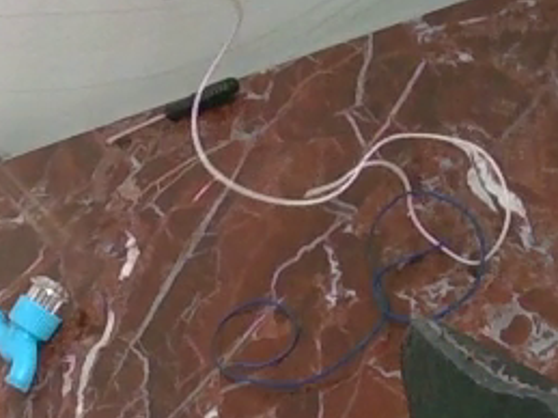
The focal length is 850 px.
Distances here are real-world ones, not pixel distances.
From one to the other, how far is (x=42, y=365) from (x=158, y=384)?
0.121 metres

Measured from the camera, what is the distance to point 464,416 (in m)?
0.127

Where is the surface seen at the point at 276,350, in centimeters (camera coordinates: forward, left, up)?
(53.3, 0.3, -8.9)

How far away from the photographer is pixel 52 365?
2.034 feet

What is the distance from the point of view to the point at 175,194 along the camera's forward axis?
0.696m

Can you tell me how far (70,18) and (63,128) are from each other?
15.4cm

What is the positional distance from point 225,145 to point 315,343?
9.55 inches

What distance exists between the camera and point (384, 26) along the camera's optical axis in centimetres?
71.9

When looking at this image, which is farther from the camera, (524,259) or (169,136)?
(169,136)

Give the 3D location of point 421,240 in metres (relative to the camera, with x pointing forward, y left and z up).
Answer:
(0.542, -0.086, -0.020)

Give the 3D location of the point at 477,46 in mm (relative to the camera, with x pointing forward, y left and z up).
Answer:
(646, -142, 118)

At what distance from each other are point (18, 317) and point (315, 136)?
267mm

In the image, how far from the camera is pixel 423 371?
0.145 meters

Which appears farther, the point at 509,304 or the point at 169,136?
the point at 169,136

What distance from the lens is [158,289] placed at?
62.4 cm

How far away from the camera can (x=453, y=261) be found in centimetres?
51.9

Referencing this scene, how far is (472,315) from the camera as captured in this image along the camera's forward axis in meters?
0.487

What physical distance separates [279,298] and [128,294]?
137 millimetres

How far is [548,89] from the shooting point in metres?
0.582

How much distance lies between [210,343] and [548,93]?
274mm
